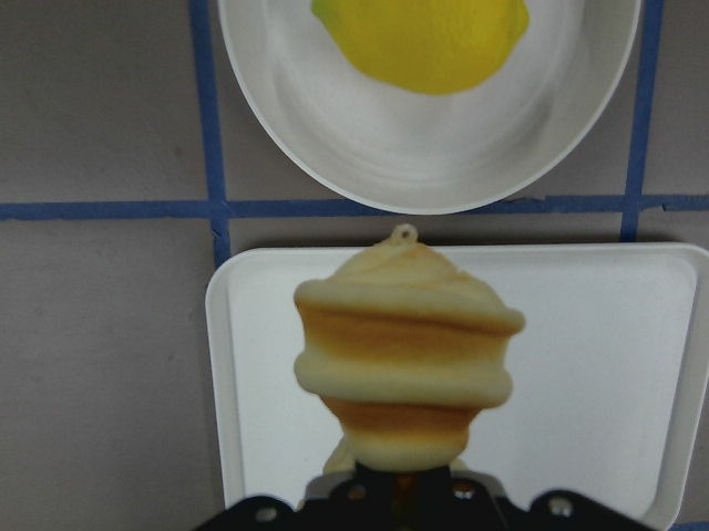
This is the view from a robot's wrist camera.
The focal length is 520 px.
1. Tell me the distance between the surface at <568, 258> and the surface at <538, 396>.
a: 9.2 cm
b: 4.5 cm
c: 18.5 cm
a
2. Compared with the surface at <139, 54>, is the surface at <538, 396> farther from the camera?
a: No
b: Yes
b
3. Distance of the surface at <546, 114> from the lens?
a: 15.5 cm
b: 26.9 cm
b
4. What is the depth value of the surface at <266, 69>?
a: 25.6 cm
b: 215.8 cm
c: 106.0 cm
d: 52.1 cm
a
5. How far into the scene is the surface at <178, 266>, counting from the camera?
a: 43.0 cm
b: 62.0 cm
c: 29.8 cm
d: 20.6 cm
c
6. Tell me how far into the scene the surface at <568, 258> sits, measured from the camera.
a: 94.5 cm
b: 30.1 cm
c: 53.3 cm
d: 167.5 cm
b
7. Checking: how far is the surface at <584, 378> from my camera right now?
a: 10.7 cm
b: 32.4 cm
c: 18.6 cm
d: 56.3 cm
b
